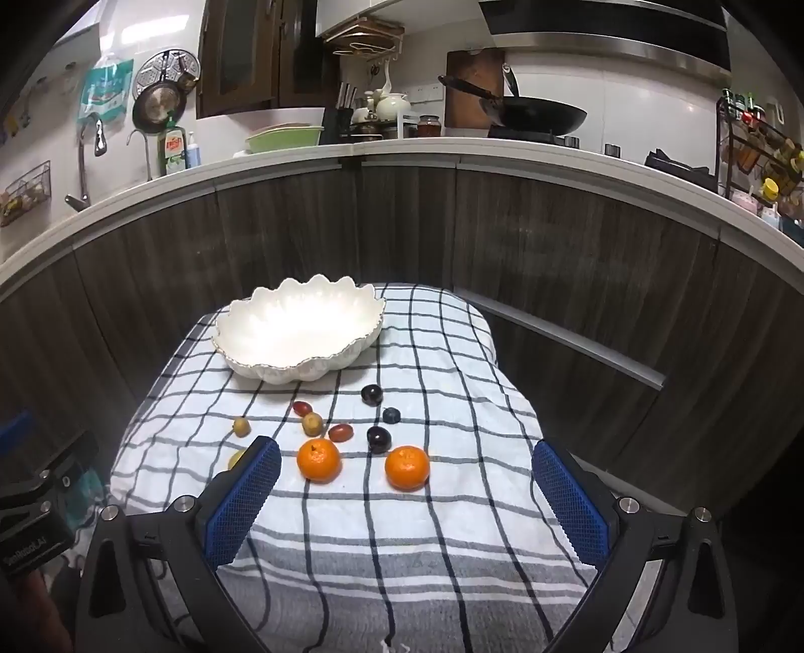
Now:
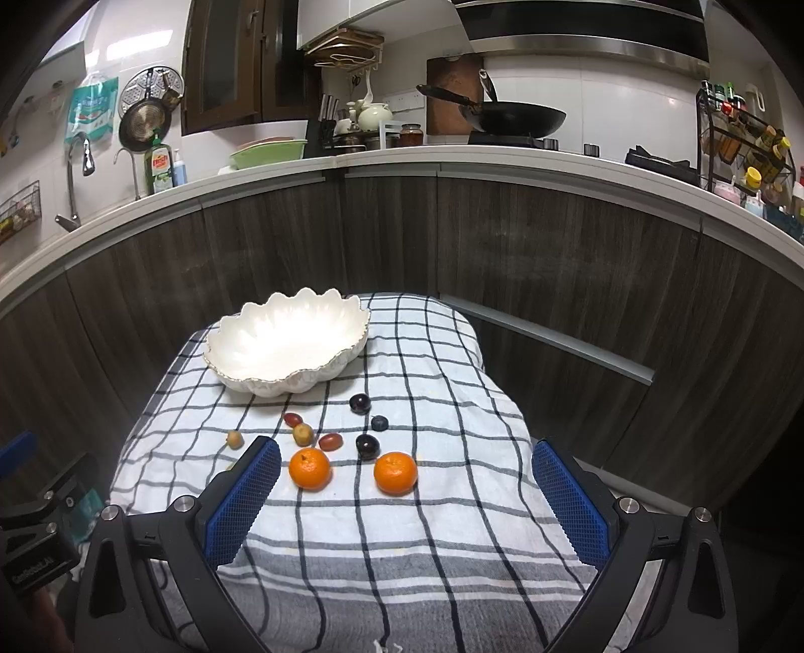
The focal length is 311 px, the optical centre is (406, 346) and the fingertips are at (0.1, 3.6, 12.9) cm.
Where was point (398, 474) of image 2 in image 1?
[410, 468]
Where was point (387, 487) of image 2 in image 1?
[398, 482]
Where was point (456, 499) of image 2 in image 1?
[468, 497]
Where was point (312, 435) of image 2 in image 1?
[322, 425]
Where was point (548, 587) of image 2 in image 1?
[558, 590]
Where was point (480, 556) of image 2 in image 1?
[491, 556]
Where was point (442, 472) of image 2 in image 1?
[455, 468]
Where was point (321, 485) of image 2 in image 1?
[330, 478]
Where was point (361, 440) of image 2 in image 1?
[372, 432]
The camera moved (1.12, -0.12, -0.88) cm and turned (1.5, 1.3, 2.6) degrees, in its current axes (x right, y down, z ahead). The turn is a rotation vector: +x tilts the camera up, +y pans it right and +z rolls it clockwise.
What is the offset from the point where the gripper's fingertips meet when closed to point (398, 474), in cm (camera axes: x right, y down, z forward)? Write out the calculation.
Match in image 1: (410, 468)
Lens distortion: too large to triangulate
Depth ≈ 28.1 cm
Right of the camera ≈ -0.8 cm
Down from the camera ≈ 12.3 cm
From the fingertips = (right, down, depth) - fingertips = (-0.8, 12.3, 28.1) - (0.1, 3.6, 12.9) = (-0.9, 8.7, 15.2) cm
Would closing now pinch that exact spot? no
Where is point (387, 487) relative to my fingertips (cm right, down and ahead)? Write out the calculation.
Match in image 1: (398, 482)
Lens distortion: too large to triangulate
Depth ≈ 28.1 cm
Right of the camera ≈ -1.9 cm
Down from the camera ≈ 13.8 cm
From the fingertips = (right, down, depth) - fingertips = (-1.9, 13.8, 28.1) - (0.1, 3.6, 12.9) = (-2.0, 10.2, 15.2) cm
Would closing now pinch that exact spot? no
